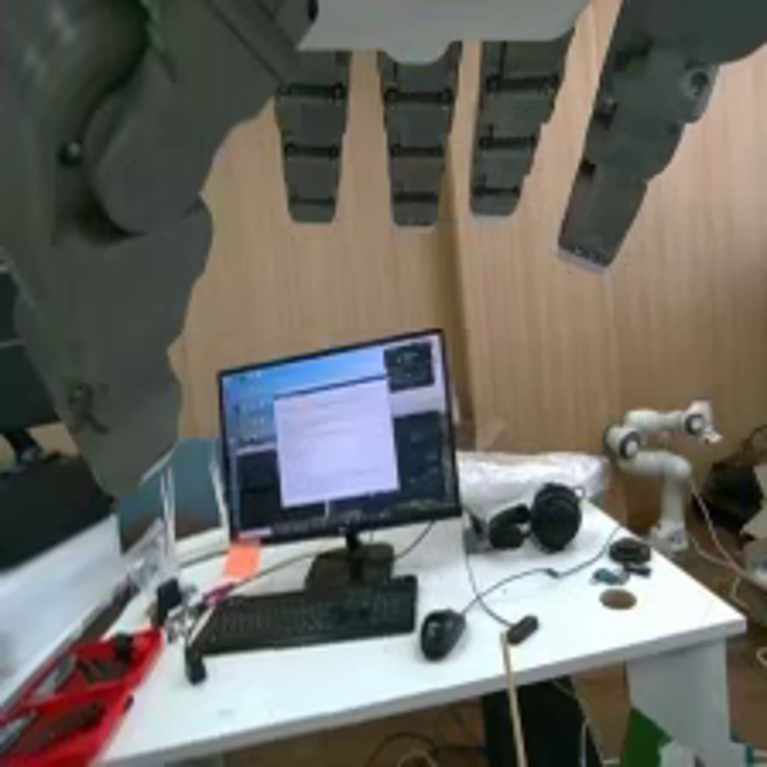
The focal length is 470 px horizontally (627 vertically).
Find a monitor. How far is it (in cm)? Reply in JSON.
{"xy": [350, 439], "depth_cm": 107.8}
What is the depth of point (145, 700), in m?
0.800
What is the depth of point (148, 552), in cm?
110.1
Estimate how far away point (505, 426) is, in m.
2.482
